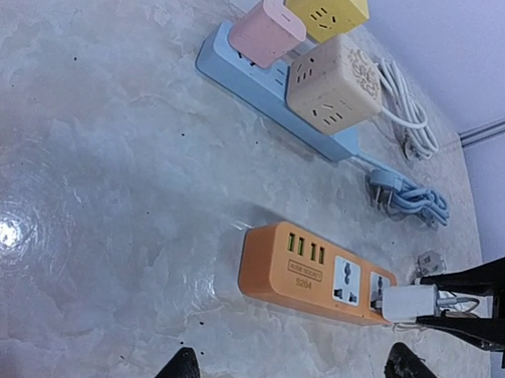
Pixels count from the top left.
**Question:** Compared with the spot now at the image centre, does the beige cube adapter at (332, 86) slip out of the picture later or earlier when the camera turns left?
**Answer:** earlier

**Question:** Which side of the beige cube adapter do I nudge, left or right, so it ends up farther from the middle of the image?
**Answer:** left

